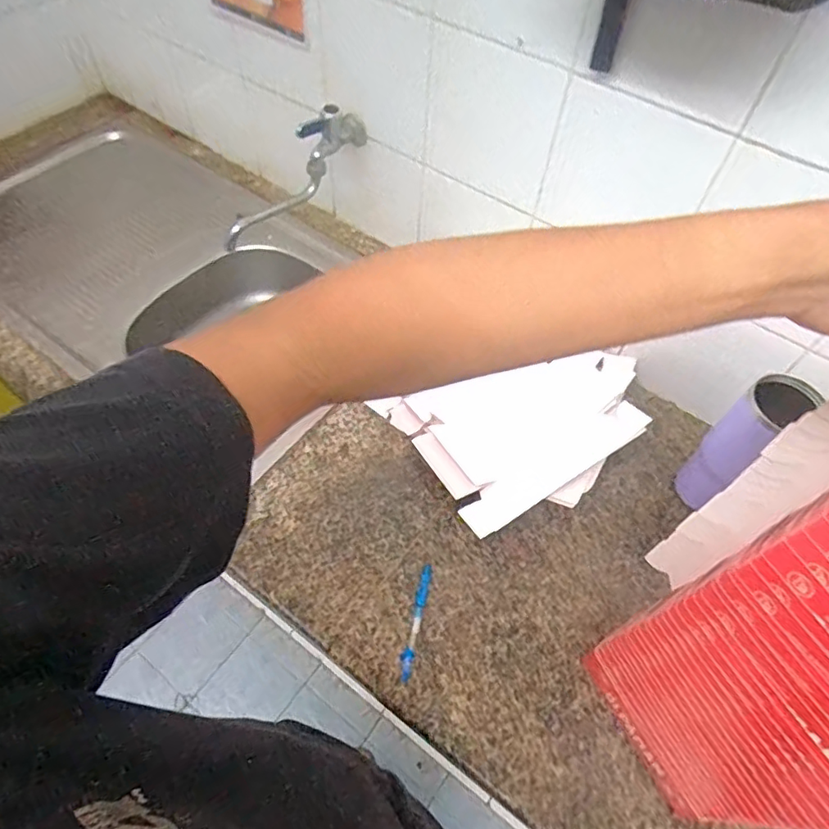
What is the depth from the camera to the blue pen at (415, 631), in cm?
67.5
